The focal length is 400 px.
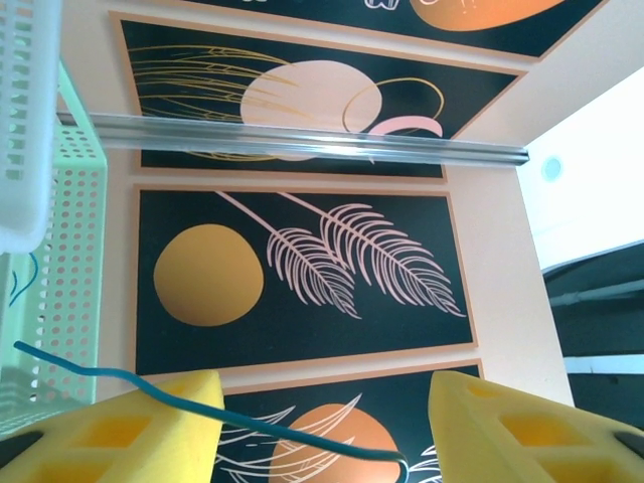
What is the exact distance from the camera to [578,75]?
677mm

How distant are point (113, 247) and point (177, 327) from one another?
16.9cm

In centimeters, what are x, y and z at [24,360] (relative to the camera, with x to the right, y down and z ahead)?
(-34.1, 13.5, 45.4)

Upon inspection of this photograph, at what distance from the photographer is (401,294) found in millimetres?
765

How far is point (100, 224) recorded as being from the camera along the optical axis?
521mm

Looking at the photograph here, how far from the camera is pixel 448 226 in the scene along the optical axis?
83.7 centimetres

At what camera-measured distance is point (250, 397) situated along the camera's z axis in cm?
64.1

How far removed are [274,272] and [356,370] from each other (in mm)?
227

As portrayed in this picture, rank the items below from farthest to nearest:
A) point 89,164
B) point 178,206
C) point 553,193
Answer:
point 553,193 > point 178,206 > point 89,164

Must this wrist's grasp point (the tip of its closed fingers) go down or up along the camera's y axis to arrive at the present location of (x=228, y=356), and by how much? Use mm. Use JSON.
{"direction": "down", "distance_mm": 151}

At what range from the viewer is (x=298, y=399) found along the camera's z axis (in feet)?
2.168

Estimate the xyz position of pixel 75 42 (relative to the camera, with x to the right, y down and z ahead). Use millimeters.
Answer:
(-318, -262, 513)

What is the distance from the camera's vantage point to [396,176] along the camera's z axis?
83.6cm

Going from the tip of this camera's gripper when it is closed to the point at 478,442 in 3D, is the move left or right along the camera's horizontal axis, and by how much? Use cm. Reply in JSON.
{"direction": "right", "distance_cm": 2.5}

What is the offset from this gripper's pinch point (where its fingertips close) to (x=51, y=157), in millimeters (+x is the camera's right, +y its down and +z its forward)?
(-186, -94, 178)

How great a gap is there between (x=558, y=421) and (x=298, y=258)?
0.666 metres

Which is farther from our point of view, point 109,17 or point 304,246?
point 304,246

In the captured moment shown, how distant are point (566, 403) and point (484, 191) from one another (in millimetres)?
466

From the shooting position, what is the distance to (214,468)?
0.599 m

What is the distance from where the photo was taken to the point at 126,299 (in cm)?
63.0

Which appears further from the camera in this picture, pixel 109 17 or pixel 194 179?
pixel 194 179

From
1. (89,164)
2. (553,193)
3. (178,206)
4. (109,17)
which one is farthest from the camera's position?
(553,193)

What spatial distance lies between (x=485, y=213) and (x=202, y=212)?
596mm

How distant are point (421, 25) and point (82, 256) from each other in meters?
0.544

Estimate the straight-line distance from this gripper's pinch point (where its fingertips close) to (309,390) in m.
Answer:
0.614

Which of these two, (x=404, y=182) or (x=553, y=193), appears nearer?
(x=404, y=182)

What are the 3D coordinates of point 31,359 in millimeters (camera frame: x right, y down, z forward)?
(-336, 135, 459)
